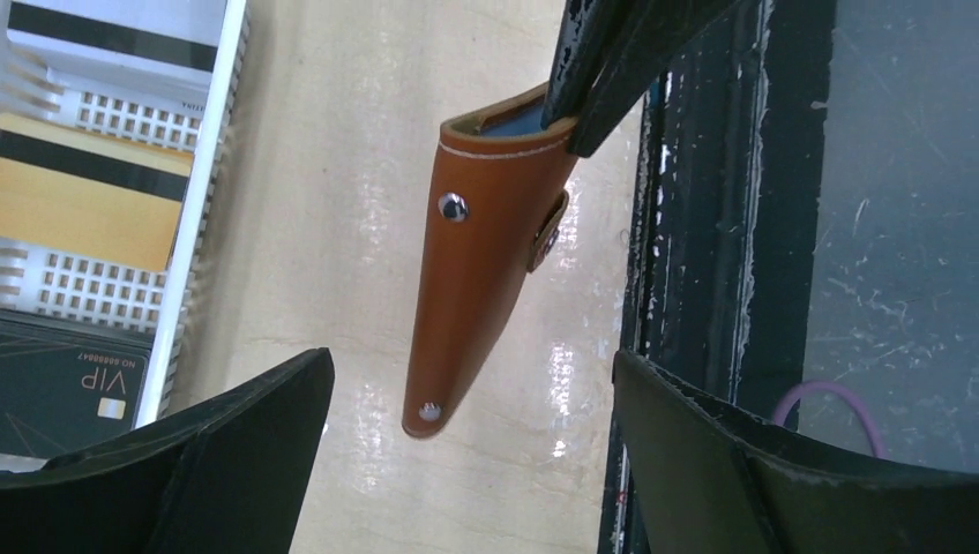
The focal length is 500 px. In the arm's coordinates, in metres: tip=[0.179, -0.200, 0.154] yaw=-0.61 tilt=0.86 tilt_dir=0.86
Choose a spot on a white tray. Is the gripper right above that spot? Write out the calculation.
White tray: at (55, 283)
Spot straight below the gripper: (470, 362)
Gap right in the picture ~ -0.205 m
Gap up in the picture ~ 0.023 m
Picture right, in the arm's axes = (cos(yaw), sin(yaw)) = (cos(-0.61), sin(-0.61)) = (0.820, -0.573)
Picture up, in the arm's axes = (-sin(yaw), cos(yaw)) = (0.573, 0.820)
Move = gap right * picture right + gap up * picture up = -0.205 * (0.820, -0.573) + 0.023 * (0.573, 0.820) = (-0.155, 0.136) m
Goal = tip + move = (0.179, -0.200) + (-0.155, 0.136) = (0.024, -0.064) m
Length of the move = sqrt((-0.155)**2 + 0.136**2) = 0.206 m
Lined up (within 0.02 m)? 0.206 >= 0.02, so no
